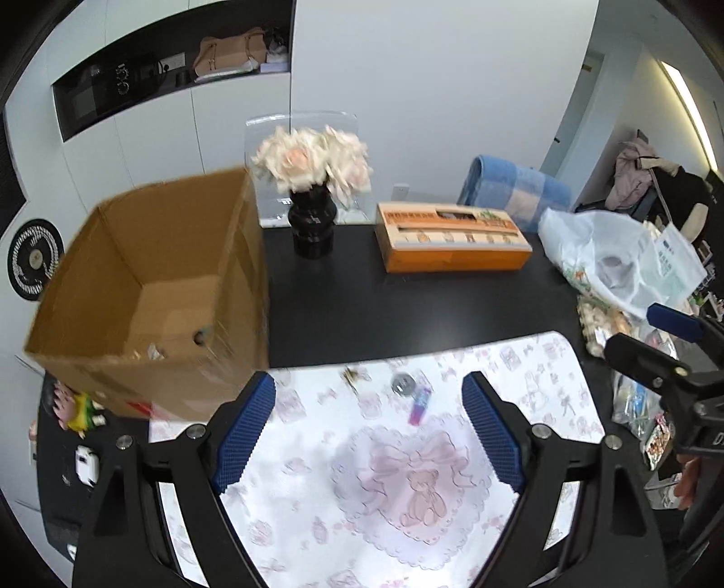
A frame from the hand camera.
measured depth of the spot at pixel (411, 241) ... 0.497m
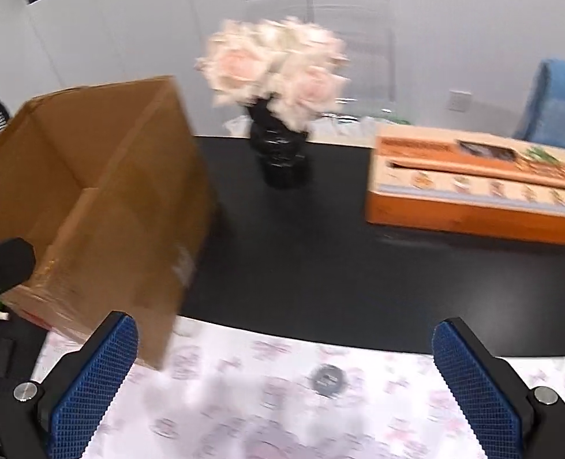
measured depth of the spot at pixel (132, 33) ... 1.191m
